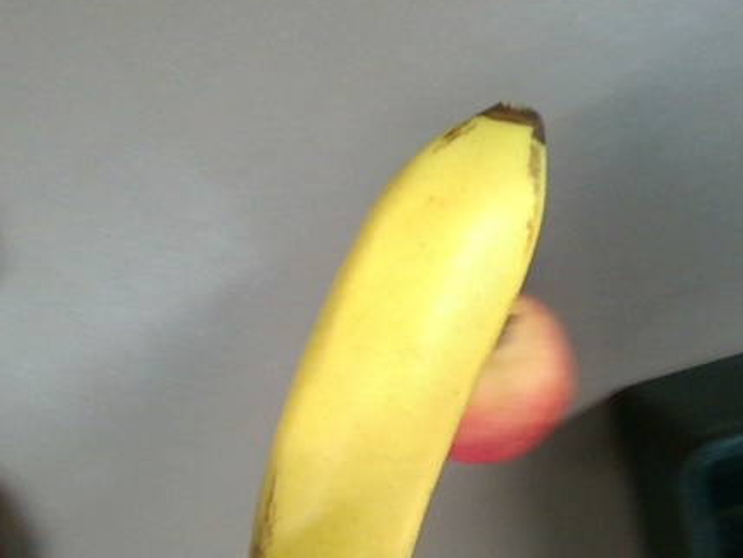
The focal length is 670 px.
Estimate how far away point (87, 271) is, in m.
0.328
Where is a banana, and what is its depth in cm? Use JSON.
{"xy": [432, 276], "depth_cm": 12.6}
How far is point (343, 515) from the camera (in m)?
0.130
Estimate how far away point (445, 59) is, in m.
0.305
